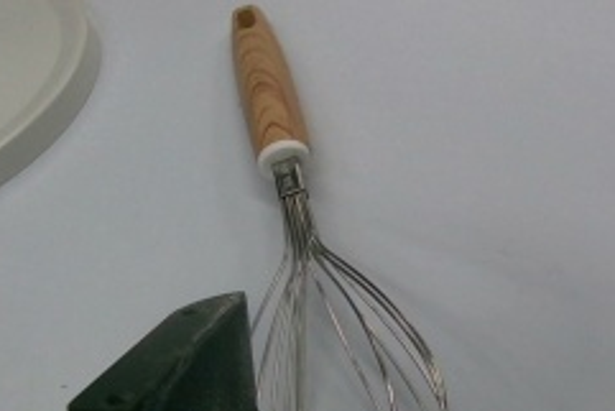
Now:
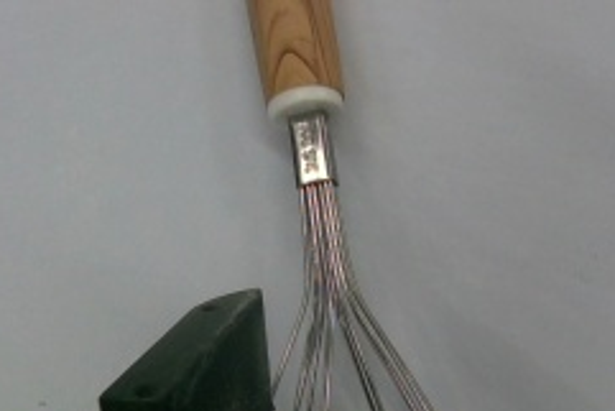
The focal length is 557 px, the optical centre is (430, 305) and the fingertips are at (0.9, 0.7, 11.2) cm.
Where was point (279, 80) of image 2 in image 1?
[265, 142]
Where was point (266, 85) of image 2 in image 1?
[256, 148]
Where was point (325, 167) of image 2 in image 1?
[299, 189]
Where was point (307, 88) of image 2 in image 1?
[283, 141]
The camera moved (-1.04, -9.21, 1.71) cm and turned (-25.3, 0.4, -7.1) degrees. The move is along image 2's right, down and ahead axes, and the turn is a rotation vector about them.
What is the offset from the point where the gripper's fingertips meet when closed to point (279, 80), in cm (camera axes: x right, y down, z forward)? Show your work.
In image 1: (265, 142)
Lens distortion: small
With the camera's turn undone = (265, 142) rotated by (25.3, -0.4, 7.1) degrees = (257, -219)
Parallax in y = -219 − 80 = -299 px
Pixels from centre = -219 − 305 = -524 px
Depth = (focal length × move down − pixels from centre × move ahead) ÷ parallax = (557 × (-9.21) − (-524) × 1.71) ÷ (-299) = (-5129.97 − (-896.04)) ÷ (-299) = -4233.93 ÷ (-299) = 14.2 cm
Right of the camera = (x − centre x) × depth ÷ focal length = (279 − 430) × 14.2 ÷ 557 = -3.8 cm
Down from the camera = (y − centre y) × depth ÷ focal length = (80 − 305) × 14.2 ÷ 557 = -5.7 cm
From the fingertips = (right, down, depth) − fingertips = (-3.8, -5.7, 14.2) − (0.9, 0.7, 11.2) = (-4.7, -6.4, 3.0) cm
If I closed now, would that point be between the fingertips? no
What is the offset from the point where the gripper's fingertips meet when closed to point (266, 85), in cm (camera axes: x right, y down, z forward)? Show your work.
In image 1: (256, 148)
Lens distortion: small
With the camera's turn undone = (256, 148) rotated by (25.3, -0.4, 7.1) degrees = (246, -211)
Parallax in y = -211 − 85 = -296 px
Pixels from centre = -211 − 305 = -516 px
Depth = (focal length × move down − pixels from centre × move ahead) ÷ parallax = (557 × (-9.21) − (-516) × 1.71) ÷ (-296) = (-5129.97 − (-882.36)) ÷ (-296) = -4247.61 ÷ (-296) = 14.4 cm
Right of the camera = (x − centre x) × depth ÷ focal length = (266 − 430) × 14.4 ÷ 557 = -4.2 cm
Down from the camera = (y − centre y) × depth ÷ focal length = (85 − 305) × 14.4 ÷ 557 = -5.7 cm
From the fingertips = (right, down, depth) − fingertips = (-4.2, -5.7, 14.4) − (0.9, 0.7, 11.2) = (-5.1, -6.4, 3.2) cm
If I closed now, would that point be between the fingertips? no
